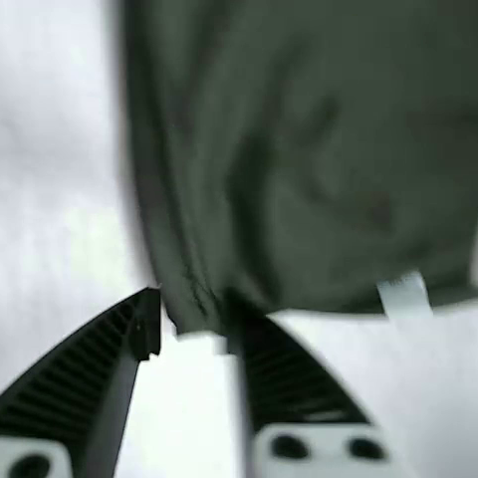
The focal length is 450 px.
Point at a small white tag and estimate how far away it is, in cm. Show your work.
Location: (404, 296)
Edges: (385, 308), (426, 294)
Size in the image = √((426 - 385)² + (308 - 294)²) = 43 px
True size ≈ 1.7 cm
Depth = focal length · true size / size in the image = 450 · 1.7 / 43 = 17.8 cm
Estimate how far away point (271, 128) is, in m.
0.163
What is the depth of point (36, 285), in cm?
18.5
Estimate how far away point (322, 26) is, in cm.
15.2
